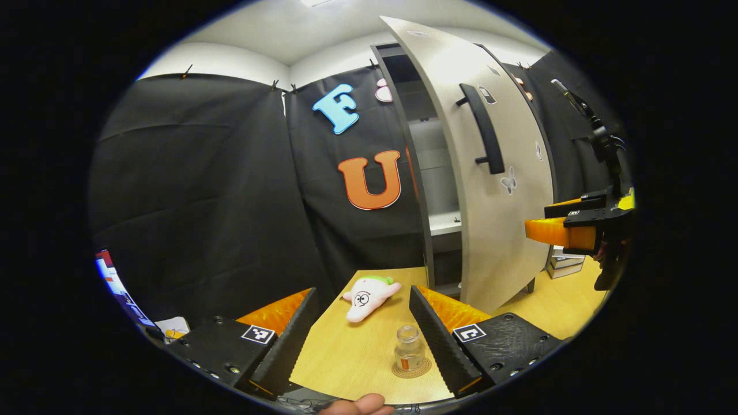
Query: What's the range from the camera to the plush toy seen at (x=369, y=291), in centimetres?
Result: 54
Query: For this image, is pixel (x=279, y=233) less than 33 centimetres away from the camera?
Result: No.
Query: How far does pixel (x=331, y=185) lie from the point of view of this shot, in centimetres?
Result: 89
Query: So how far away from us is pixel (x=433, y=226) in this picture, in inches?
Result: 16
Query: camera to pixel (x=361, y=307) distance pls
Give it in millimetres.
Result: 495
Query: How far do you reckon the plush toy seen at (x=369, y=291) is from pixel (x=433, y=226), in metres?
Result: 0.32
